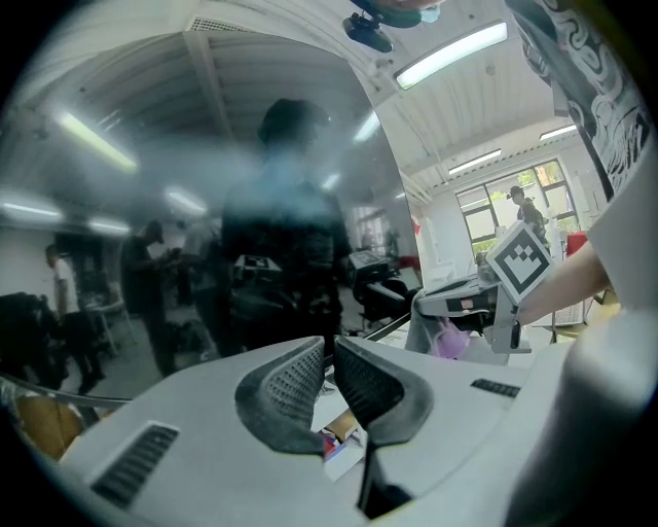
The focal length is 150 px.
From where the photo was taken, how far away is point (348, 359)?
8.7 cm

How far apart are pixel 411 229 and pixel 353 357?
0.836 ft

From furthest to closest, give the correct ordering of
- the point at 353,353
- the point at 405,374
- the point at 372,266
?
1. the point at 372,266
2. the point at 353,353
3. the point at 405,374

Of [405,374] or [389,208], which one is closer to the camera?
[405,374]

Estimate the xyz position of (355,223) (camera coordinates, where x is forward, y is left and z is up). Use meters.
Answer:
(0.206, -0.035, 0.050)

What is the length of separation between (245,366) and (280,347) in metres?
0.028

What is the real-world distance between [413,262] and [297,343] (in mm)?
242

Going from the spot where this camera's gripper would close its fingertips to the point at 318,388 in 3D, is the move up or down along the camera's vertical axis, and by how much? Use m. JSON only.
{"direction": "down", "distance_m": 0.041}

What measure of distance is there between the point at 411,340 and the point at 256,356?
0.857 ft

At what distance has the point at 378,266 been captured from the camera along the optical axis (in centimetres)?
22.3

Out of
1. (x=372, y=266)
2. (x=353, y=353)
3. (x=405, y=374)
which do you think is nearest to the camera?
(x=405, y=374)

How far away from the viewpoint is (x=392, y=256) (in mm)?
235

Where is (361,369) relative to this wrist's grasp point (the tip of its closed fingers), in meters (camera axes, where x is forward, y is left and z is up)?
(-0.035, -0.010, -0.007)

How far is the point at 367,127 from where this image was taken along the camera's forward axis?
9.20 inches

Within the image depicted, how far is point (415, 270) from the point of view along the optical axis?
25.7 cm

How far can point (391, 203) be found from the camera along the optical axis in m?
0.242

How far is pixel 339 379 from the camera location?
0.095 meters

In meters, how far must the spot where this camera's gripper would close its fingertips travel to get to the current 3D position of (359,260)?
0.116

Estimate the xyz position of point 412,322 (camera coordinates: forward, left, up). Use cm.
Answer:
(23.5, -14.1, -10.5)

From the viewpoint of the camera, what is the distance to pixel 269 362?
0.067 meters

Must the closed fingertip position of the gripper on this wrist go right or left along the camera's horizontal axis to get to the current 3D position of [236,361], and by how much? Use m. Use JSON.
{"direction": "left", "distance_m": 0.055}

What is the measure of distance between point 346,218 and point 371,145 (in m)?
0.160

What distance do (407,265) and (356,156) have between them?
19.5 cm

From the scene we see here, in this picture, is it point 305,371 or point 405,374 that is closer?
point 405,374

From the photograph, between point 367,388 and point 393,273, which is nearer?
point 367,388

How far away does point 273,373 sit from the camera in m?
0.061

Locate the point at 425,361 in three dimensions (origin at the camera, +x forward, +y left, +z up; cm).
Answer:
(6.1, -4.7, -4.9)
